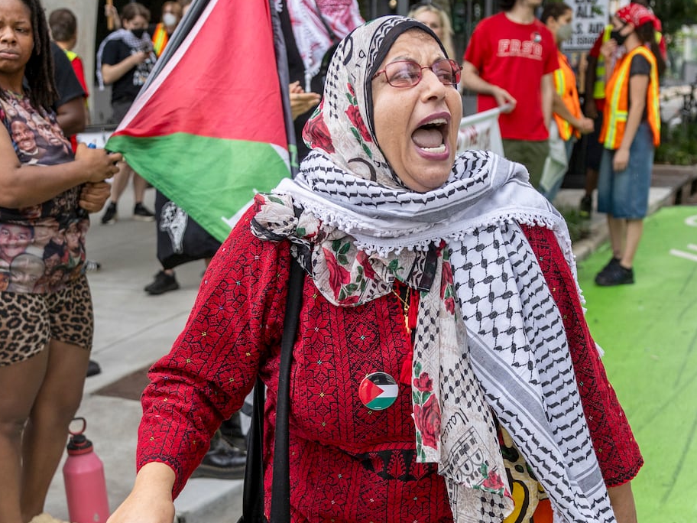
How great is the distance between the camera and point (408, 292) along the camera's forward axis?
2.04 meters

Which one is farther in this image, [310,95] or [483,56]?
[483,56]

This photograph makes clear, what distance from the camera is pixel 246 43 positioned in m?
4.19

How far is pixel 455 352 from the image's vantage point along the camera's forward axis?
1937 mm

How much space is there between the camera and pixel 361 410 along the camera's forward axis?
1985 mm

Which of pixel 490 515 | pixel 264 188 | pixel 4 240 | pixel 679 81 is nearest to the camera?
pixel 490 515

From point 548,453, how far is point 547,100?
258 inches

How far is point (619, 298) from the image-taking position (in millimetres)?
8270

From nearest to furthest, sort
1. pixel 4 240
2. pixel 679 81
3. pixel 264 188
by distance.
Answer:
pixel 4 240 < pixel 264 188 < pixel 679 81

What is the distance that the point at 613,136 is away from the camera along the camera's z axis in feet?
27.4

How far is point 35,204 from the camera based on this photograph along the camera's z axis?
11.5 feet

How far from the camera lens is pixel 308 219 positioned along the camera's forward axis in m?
2.00

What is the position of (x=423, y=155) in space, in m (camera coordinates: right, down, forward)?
(0.14, -0.19, 2.02)

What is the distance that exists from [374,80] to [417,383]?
560 mm

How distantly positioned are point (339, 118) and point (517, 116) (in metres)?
6.20

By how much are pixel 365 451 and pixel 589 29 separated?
12749mm

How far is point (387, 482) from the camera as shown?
2.03m

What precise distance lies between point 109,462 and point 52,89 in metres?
1.83

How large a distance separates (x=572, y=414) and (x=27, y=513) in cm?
258

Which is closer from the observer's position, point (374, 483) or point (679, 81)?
point (374, 483)

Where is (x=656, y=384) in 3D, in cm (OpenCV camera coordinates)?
(172, 69, 623)

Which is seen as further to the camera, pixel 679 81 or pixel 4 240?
pixel 679 81

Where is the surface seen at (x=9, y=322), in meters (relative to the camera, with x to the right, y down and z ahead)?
(-1.06, 0.19, 3.49)
